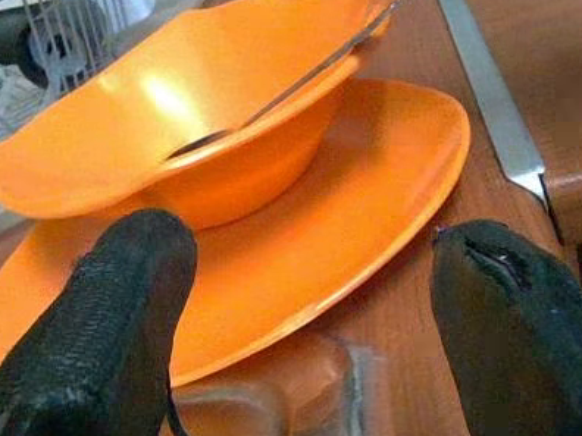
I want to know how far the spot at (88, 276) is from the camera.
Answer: From the viewpoint of this photo, the spot at (88, 276) is 7.4 centimetres away.
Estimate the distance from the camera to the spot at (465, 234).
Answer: Along the camera's viewing axis, the spot at (465, 234) is 9.5 centimetres out.
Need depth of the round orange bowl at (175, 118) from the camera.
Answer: The round orange bowl at (175, 118) appears at a camera distance of 32.7 centimetres.
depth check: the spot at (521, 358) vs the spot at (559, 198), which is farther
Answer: Of the spot at (521, 358) and the spot at (559, 198), the one with the larger depth is the spot at (559, 198).
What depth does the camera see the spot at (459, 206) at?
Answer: Looking through the camera, the spot at (459, 206) is about 22.3 centimetres away.
